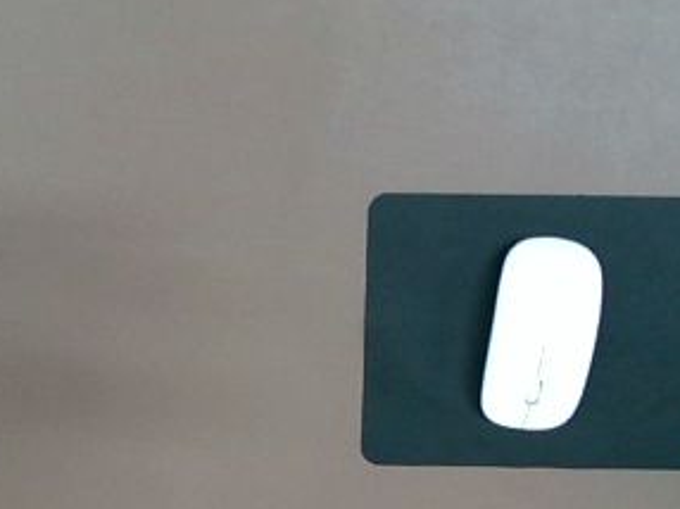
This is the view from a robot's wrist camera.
physical length of the mouse at column 548, row 305 (metres) ... 0.112
the mouse at column 548, row 305_width (metres) ... 0.060
